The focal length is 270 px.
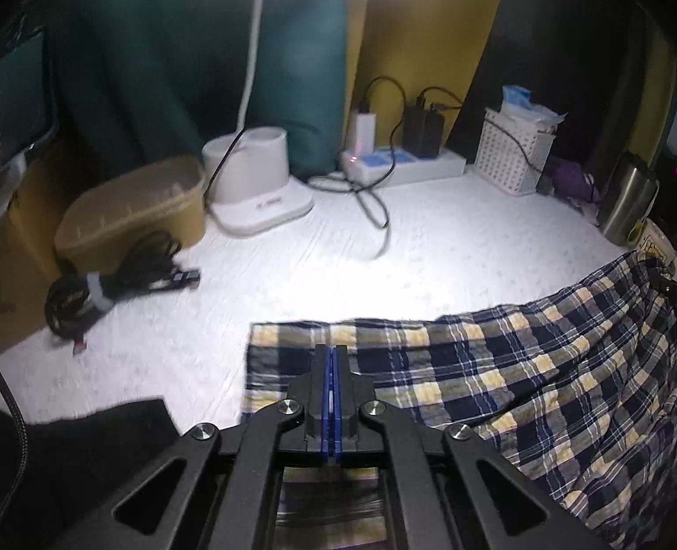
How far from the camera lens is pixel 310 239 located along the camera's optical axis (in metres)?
0.24

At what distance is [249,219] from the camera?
0.24 metres

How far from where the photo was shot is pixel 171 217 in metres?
0.19

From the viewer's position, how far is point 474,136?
0.35m

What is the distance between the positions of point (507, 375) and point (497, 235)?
0.18 meters

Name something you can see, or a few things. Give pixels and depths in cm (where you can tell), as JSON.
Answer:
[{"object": "coiled black cable", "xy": [107, 288]}, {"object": "black cloth", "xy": [80, 457]}, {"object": "power strip", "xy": [404, 168], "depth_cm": 32.0}, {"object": "beige box", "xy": [133, 212], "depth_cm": 17.4}]

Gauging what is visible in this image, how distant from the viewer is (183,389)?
0.14 m

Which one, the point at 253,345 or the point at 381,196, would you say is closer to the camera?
the point at 253,345

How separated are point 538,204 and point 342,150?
316 millimetres

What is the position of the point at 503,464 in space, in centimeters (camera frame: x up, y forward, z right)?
(-5.0, 4.9, 4.4)

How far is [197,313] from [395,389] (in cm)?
14.7

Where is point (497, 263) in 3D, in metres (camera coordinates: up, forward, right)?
(0.012, 0.241, 0.160)

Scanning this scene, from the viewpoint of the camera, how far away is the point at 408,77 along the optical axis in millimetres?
274

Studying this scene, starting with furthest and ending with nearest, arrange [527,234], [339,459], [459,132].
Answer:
[459,132], [527,234], [339,459]

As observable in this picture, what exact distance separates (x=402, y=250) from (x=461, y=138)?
0.27 meters

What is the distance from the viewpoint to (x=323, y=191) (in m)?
0.31

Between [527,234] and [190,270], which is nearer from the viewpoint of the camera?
[190,270]

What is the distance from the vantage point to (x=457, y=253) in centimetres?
24.7
